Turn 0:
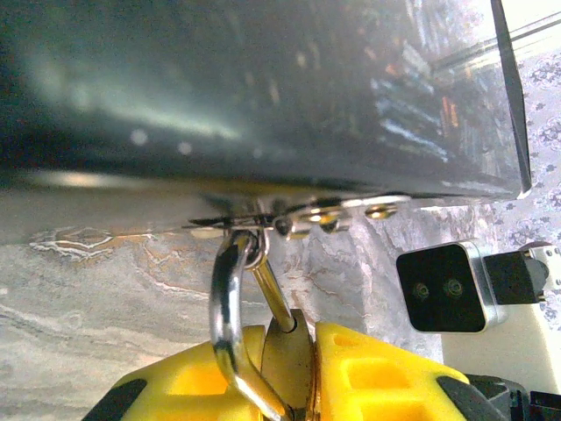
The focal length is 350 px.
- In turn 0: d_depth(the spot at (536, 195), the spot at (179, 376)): 51.7 cm
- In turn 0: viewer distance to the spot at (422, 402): 5.7 cm
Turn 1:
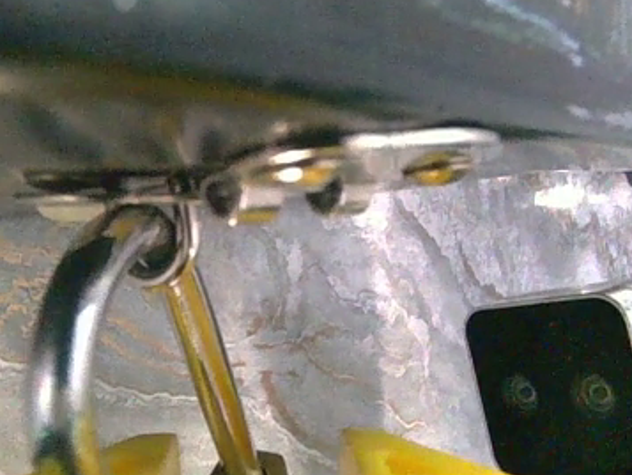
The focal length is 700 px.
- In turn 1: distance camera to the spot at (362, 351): 18.2 cm
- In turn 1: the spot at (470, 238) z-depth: 24.0 cm
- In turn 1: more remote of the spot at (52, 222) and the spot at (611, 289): the spot at (611, 289)
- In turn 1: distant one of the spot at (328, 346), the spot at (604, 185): the spot at (604, 185)
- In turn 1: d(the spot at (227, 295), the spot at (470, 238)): 11.9 cm
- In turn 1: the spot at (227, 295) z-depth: 14.3 cm
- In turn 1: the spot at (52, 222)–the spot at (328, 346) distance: 8.1 cm
